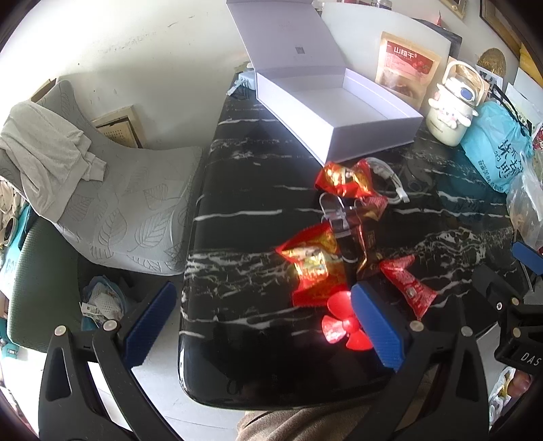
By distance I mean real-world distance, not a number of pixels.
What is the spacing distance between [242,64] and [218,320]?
0.691 meters

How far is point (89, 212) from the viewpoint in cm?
49.4

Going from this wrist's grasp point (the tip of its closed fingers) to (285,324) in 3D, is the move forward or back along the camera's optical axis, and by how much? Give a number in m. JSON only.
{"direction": "forward", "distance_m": 0.026}

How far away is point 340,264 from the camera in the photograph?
155mm

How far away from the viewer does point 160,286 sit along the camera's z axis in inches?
3.65

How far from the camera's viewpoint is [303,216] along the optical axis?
213 mm

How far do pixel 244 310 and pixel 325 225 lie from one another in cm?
10.0

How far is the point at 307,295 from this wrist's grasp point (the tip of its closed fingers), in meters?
0.045

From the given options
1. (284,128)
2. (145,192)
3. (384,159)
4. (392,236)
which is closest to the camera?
(392,236)

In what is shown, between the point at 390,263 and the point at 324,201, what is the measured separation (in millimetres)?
97

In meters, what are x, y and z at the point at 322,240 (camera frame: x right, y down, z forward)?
(0.050, 0.019, 0.174)

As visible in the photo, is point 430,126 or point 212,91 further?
point 212,91

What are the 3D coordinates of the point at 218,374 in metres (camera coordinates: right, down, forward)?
(-0.038, 0.128, 0.133)

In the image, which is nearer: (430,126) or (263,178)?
(263,178)

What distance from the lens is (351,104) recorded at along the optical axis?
35.2 cm

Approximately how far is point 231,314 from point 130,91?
84.3 centimetres

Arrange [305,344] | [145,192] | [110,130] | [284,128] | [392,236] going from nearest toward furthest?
[305,344], [392,236], [284,128], [145,192], [110,130]

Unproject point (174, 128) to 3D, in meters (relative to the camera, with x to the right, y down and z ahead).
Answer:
(-0.366, -0.364, 0.734)

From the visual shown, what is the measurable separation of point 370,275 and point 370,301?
0.098 m

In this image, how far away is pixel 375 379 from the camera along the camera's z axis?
0.121 metres

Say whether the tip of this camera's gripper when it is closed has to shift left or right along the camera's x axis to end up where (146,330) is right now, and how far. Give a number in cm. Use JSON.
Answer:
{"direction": "left", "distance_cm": 5.0}

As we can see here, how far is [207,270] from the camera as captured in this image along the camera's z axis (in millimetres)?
183

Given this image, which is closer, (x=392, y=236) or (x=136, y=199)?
(x=392, y=236)

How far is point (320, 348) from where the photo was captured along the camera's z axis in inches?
5.65

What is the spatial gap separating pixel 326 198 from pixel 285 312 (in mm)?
127

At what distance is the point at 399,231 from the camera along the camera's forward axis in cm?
20.0

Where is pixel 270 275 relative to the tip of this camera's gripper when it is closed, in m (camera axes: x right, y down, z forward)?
(0.006, 0.017, 0.050)
